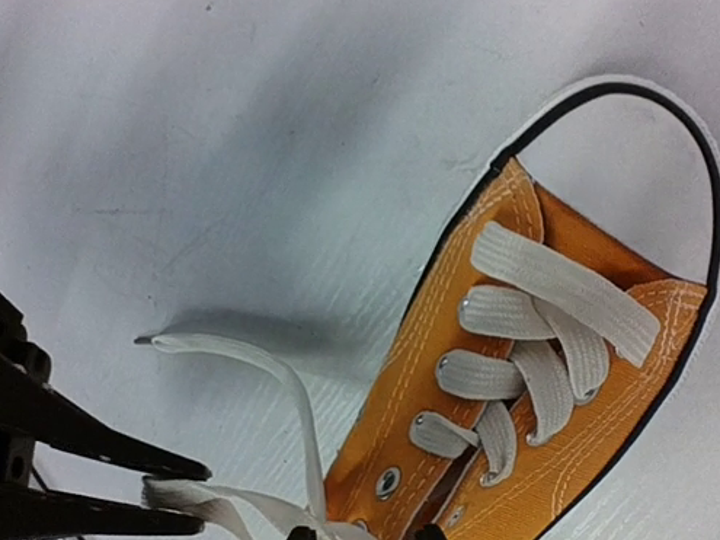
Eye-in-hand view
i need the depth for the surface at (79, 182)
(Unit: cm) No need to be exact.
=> 27
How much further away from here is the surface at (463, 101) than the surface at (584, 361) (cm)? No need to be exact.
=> 6
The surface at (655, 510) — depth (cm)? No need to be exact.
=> 14
